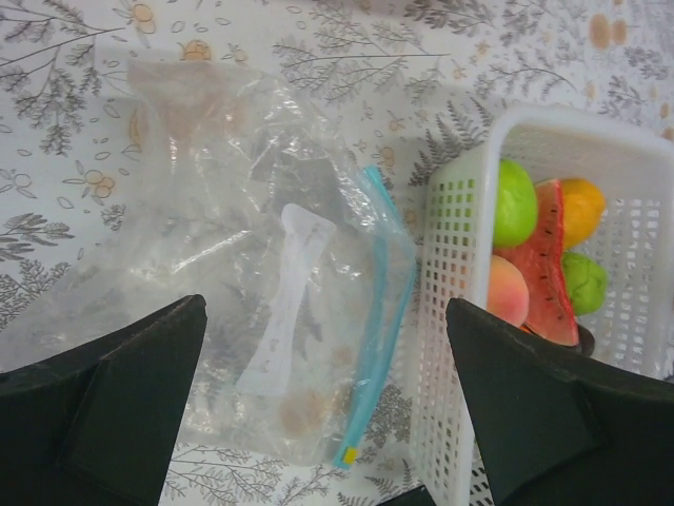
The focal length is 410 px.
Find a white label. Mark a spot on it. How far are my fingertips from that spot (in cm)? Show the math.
Where the fingertips would meet: pixel (324, 306), depth ≈ 14.9 cm
White label: pixel (265, 376), depth ≈ 32.0 cm
Ahead = object depth - fingertip depth = 32.0 - 14.9 = 17.1 cm
Right of the fingertips ≈ -4.7 cm
Down from the fingertips ≈ 7.5 cm
Total distance = sqrt(ahead^2 + right^2 + down^2) = sqrt(17.1^2 + (-4.7)^2 + 7.5^2) = 19.3 cm
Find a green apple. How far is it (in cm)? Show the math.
Location: (516, 218)
Opposite edges: (513, 246), (521, 165)
Size in pixels = sqrt((521 - 513)^2 + (246 - 165)^2) = 81 px
Actual size ≈ 6.4 cm
Depth = focal length * actual size / size in pixels = 410 * 6.4 / 81 = 32.4 cm
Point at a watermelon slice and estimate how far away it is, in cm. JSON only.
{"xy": [537, 257], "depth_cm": 37.1}
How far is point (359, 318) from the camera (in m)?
0.35
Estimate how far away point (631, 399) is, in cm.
6.1
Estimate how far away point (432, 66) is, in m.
0.36
